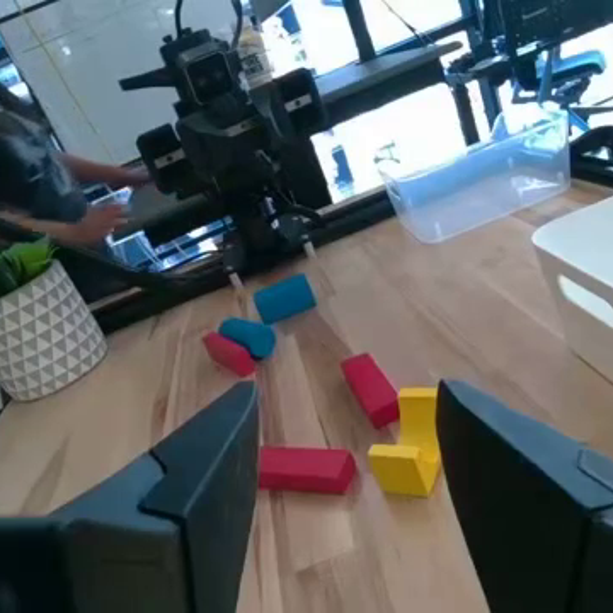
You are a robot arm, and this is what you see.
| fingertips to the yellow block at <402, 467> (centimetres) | 21.2 |
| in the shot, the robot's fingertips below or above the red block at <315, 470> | above |
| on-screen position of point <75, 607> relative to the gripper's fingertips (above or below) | below |
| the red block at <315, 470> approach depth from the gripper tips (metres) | 0.187 |
